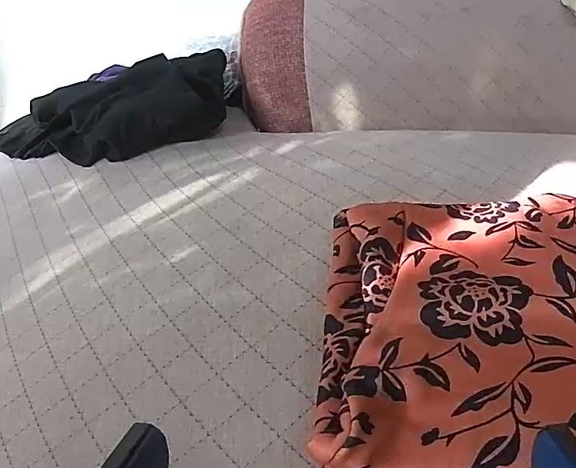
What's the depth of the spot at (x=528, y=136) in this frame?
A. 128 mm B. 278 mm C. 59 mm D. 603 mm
D. 603 mm
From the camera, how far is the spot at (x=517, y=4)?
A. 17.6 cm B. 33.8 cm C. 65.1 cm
C. 65.1 cm
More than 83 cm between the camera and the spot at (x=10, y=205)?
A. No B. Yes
A. No
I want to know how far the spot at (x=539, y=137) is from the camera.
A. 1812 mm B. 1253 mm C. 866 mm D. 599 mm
D. 599 mm
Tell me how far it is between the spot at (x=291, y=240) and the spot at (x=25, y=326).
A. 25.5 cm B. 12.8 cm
A. 25.5 cm
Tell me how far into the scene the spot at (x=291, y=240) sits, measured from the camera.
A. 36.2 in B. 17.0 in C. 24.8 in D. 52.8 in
B. 17.0 in
